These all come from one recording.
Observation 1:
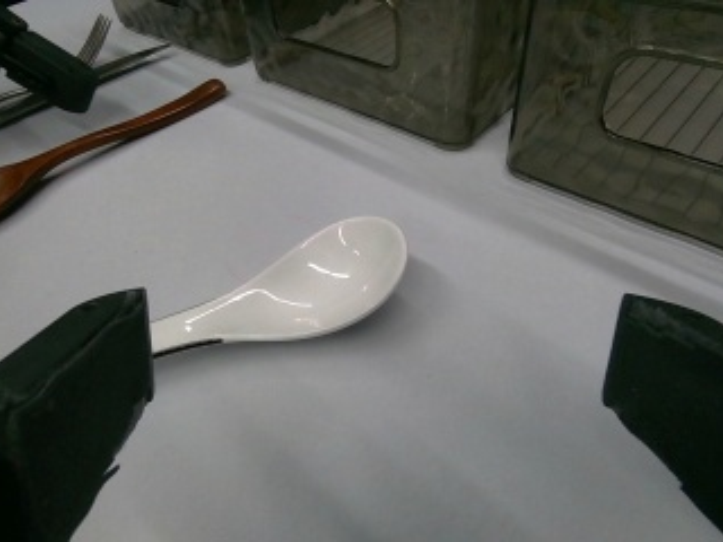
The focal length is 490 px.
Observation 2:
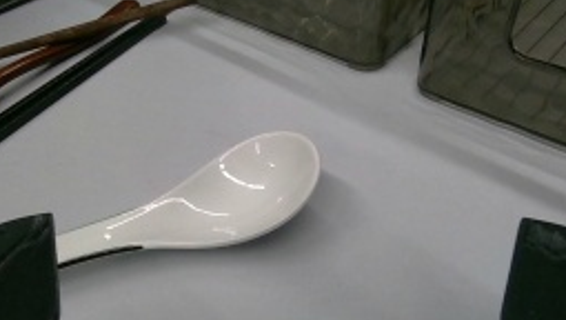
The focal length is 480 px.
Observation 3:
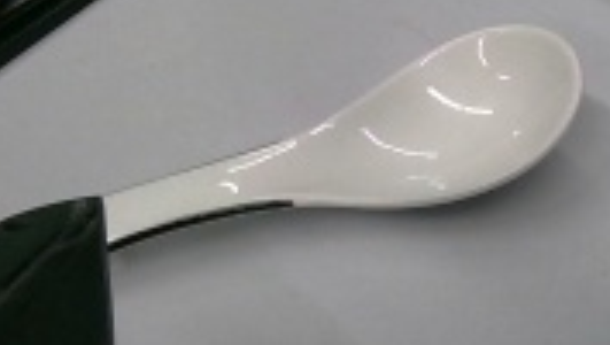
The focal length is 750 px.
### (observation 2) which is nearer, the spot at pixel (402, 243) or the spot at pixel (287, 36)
spot at pixel (402, 243)

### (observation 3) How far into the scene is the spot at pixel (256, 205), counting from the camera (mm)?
166

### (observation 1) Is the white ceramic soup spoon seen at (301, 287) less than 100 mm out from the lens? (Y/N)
N

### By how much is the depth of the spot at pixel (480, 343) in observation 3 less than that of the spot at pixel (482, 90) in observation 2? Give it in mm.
60

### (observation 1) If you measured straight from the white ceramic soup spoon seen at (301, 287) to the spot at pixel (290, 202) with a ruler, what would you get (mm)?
61

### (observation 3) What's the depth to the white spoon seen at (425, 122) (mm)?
166

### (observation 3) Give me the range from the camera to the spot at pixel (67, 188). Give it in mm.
190

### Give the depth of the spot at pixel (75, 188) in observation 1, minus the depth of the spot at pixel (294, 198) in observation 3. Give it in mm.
76

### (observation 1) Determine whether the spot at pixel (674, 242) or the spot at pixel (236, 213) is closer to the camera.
spot at pixel (674, 242)

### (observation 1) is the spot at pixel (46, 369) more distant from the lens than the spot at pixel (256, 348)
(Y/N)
N

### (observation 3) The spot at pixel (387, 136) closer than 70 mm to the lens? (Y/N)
N

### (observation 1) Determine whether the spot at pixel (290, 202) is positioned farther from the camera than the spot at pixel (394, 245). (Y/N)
Y

